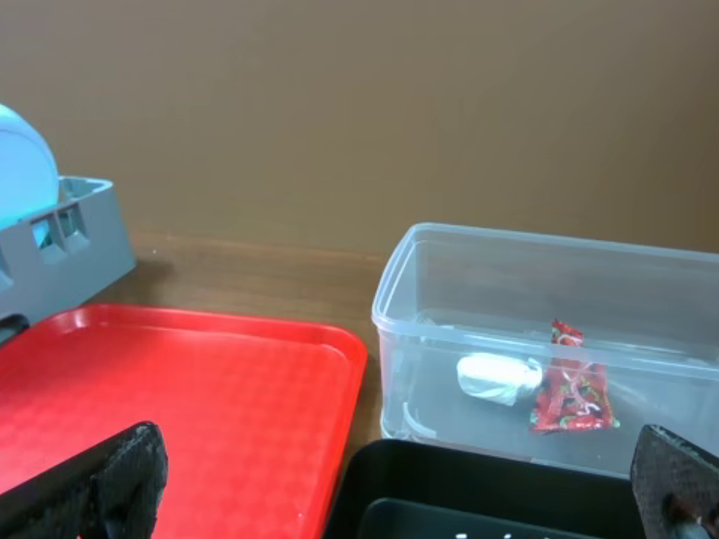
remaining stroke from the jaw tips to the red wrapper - 162 millimetres
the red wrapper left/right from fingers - right 105 millimetres
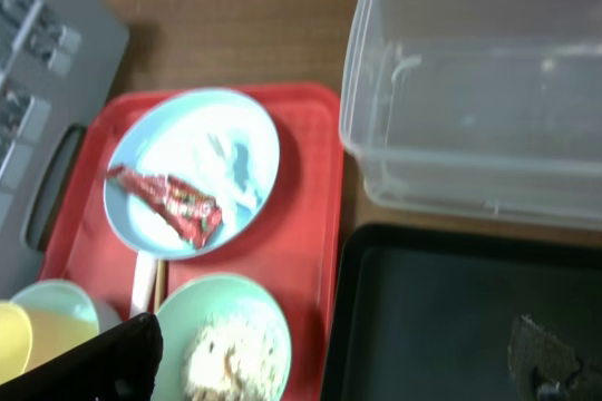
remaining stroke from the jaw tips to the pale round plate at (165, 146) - 306 millimetres
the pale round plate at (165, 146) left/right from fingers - left 185 millimetres
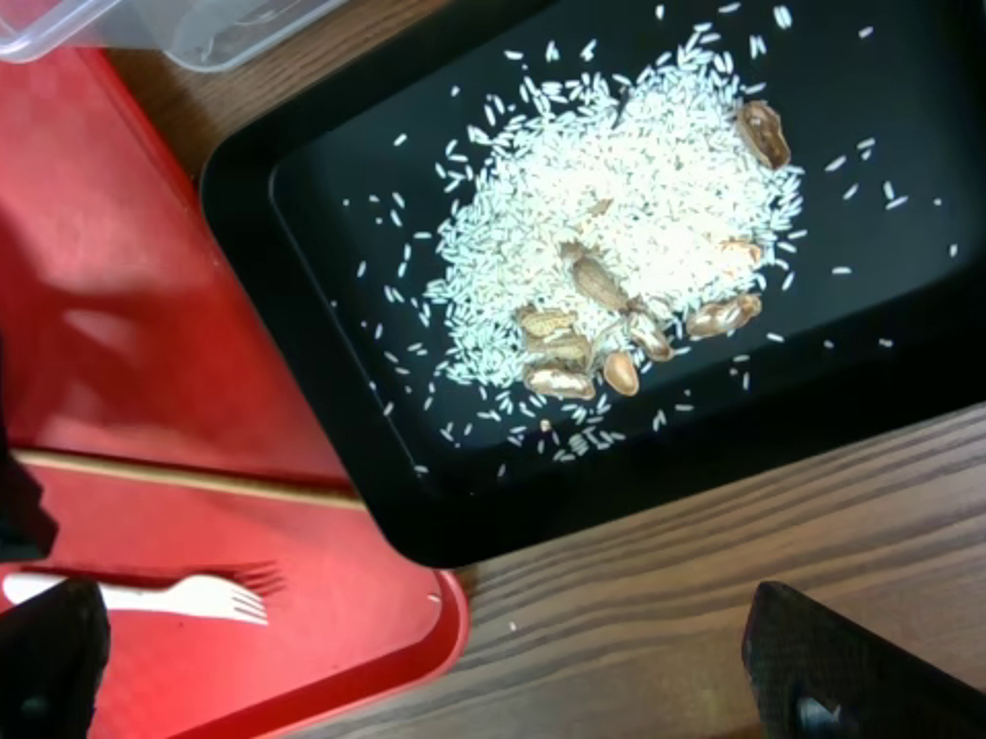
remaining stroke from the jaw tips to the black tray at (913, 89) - 169 millimetres
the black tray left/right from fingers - right 162 millimetres
